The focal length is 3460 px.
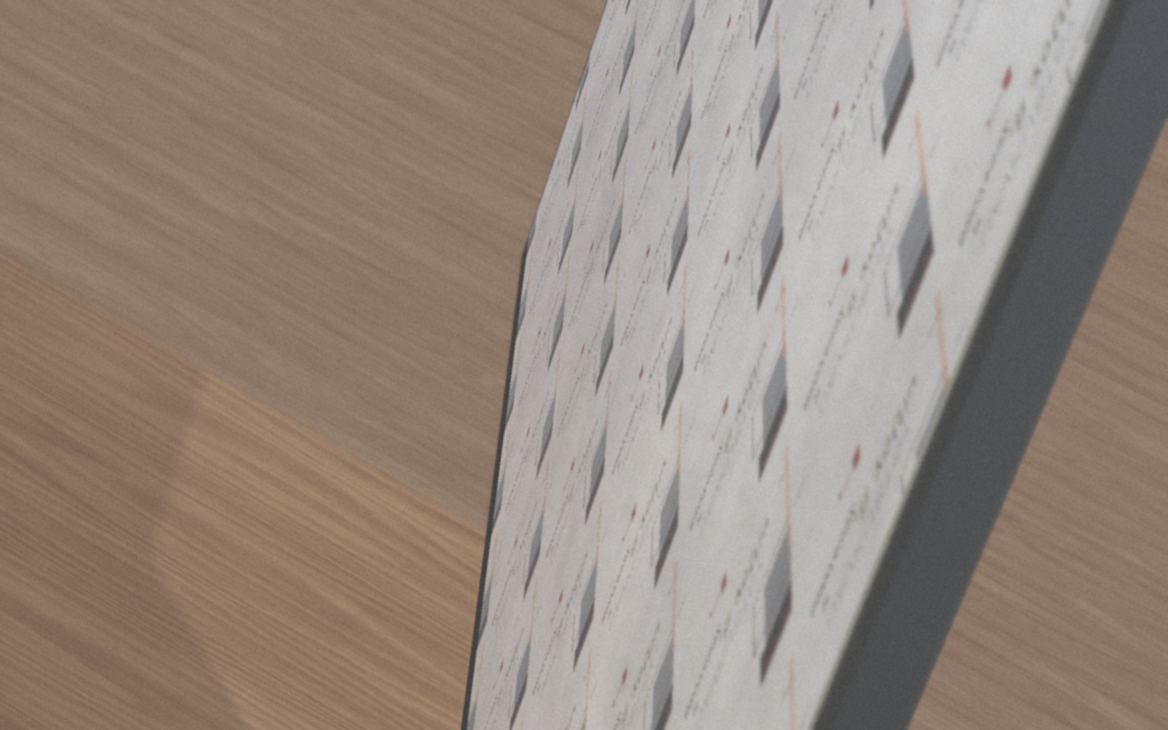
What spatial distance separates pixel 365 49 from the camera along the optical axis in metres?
3.297

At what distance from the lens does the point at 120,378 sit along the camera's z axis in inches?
42.27

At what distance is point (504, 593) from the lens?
2.539 feet

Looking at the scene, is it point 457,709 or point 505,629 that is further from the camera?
point 457,709

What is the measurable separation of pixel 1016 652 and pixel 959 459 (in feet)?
7.690

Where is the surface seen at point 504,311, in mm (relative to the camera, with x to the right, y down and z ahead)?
(-67, -45, 2918)

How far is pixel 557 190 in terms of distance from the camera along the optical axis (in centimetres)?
94.3

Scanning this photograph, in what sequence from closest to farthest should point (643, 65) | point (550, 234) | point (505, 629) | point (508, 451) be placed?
1. point (505, 629)
2. point (643, 65)
3. point (508, 451)
4. point (550, 234)

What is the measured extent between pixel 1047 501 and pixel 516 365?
2053mm

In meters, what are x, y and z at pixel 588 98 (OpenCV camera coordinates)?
(0.001, -0.072, 0.930)

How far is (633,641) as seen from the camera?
55.3 cm

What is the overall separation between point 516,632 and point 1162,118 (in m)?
0.391

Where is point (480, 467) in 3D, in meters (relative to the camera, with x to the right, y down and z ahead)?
(-0.080, 0.080, 2.681)

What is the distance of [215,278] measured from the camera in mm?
2815

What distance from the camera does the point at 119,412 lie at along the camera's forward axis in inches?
41.56

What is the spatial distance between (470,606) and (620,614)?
0.446m

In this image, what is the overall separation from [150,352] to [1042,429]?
2.015 meters

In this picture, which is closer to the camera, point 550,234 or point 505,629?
point 505,629

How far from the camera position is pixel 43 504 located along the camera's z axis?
3.279 ft

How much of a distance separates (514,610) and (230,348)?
2000 mm

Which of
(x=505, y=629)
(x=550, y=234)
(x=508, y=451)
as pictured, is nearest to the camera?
(x=505, y=629)

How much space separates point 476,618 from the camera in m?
0.825
